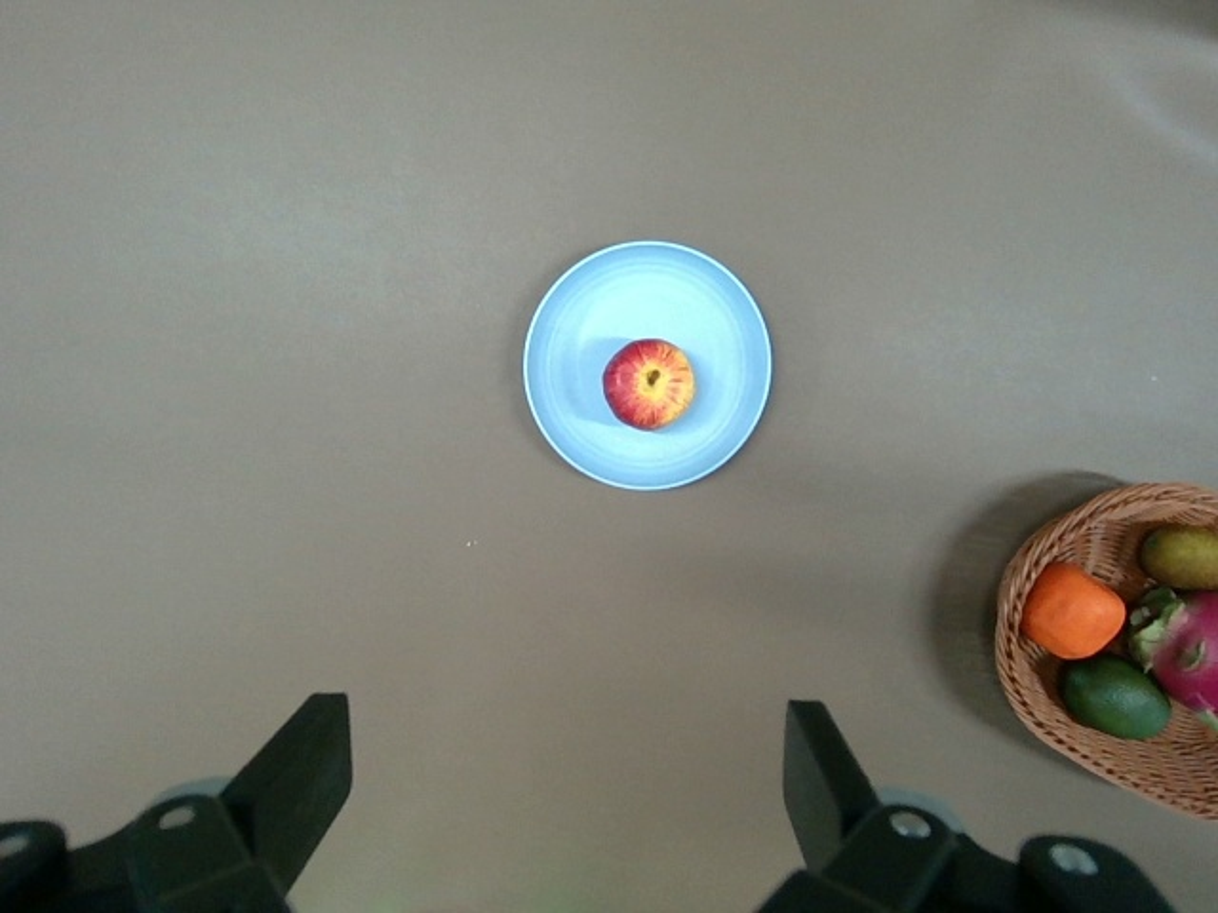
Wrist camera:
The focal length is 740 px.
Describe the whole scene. A light blue plate holding a red and yellow apple sits on a plain greyish-brown surface. A wicker basket of fruit, including a dragon fruit and an orange-coloured fruit, is partly in view at the right. Two dark gripper fingers reach in from the bottom edge.
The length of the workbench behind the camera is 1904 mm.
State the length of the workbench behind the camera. 1904 mm
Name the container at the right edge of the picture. It is a woven wicker basket.
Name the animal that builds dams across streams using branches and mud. The beaver
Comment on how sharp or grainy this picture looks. The picture is slightly soft and grainy, but the main objects are still easy to make out.
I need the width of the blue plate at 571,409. 7.8 inches
